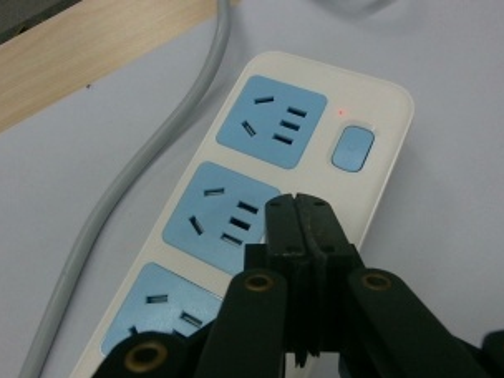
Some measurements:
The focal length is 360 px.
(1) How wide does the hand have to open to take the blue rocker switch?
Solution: 0.011 m
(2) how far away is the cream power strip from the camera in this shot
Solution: 0.128 m
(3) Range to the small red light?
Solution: 0.136 m
